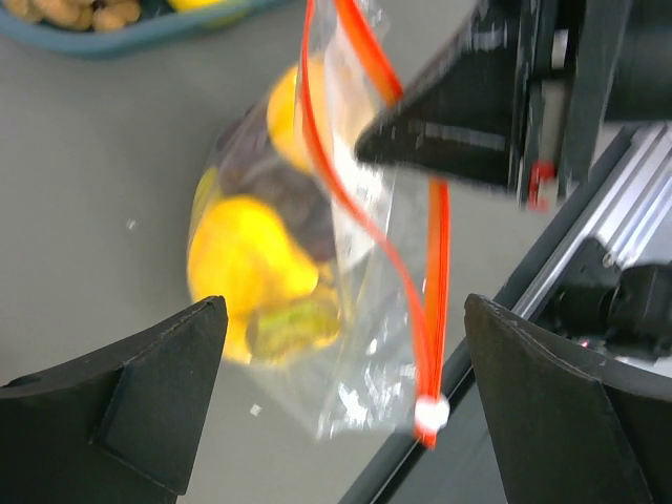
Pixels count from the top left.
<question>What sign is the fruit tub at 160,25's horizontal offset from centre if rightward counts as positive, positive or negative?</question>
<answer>negative</answer>
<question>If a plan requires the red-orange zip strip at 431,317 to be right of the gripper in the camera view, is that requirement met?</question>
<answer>yes</answer>
